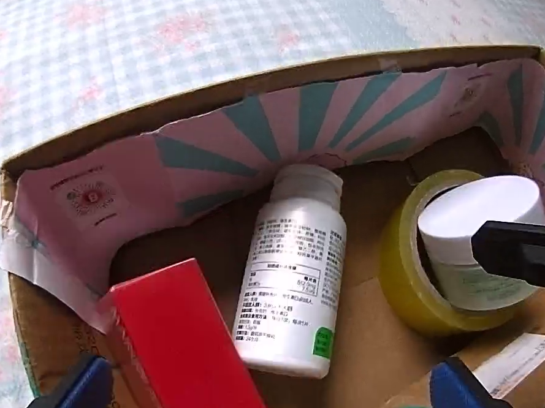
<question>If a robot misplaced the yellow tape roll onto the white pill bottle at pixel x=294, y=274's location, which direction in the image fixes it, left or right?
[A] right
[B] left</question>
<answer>A</answer>
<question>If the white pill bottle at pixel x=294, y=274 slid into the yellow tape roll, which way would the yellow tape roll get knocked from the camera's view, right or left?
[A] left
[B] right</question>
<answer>B</answer>
